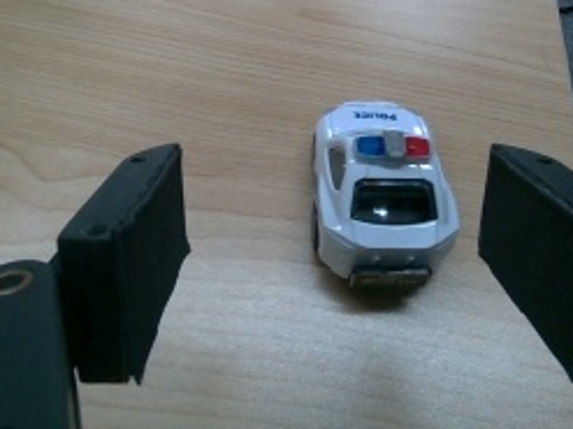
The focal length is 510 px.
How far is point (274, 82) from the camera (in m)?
0.205
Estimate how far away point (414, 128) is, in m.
0.165
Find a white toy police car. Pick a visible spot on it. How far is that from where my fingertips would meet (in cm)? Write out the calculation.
Where the fingertips would meet: pixel (329, 179), depth ≈ 11.2 cm
White toy police car: pixel (386, 195), depth ≈ 14.1 cm
Ahead = object depth - fingertip depth = 14.1 - 11.2 = 2.9 cm
Right of the fingertips ≈ 1.8 cm
Down from the fingertips ≈ 0.6 cm
Distance = sqrt(ahead^2 + right^2 + down^2) = sqrt(2.9^2 + 1.8^2 + 0.6^2) = 3.5 cm
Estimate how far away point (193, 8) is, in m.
0.230
